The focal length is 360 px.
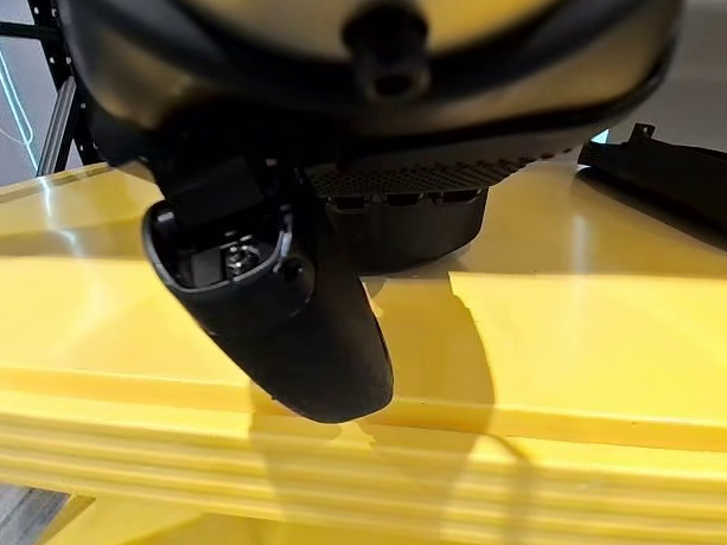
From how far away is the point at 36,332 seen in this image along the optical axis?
134 millimetres

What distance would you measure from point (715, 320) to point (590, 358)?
6.1cm

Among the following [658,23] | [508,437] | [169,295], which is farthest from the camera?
[169,295]

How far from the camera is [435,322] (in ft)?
0.430

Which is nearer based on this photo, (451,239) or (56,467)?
(56,467)

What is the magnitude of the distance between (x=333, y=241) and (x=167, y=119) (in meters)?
0.030

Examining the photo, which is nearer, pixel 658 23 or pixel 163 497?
pixel 658 23

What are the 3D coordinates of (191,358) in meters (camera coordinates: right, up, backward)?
(-0.057, -0.029, -0.118)

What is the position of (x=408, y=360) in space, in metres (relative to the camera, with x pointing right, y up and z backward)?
(0.015, -0.029, -0.115)

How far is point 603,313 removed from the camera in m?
0.136

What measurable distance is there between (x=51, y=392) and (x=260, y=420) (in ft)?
0.243

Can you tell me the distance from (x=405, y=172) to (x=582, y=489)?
8.9 centimetres

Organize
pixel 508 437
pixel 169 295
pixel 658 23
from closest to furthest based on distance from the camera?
pixel 658 23, pixel 508 437, pixel 169 295

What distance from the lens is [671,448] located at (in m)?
0.091

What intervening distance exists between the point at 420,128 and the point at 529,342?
0.093m

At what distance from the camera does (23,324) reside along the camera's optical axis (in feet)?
0.458

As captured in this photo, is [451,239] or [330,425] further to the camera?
[451,239]

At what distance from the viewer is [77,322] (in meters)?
0.139

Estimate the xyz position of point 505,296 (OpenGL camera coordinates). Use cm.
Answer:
(5.8, -1.0, -14.6)

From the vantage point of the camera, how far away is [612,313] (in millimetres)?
136

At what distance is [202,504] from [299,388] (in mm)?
83

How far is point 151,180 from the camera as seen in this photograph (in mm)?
60

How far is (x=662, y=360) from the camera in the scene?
112mm
